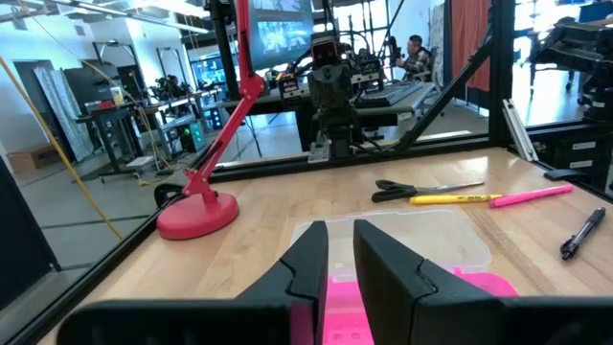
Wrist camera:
> How far off is the black pen from the hand's fingertips?
(1) 38 centimetres
(2) 19 centimetres
1
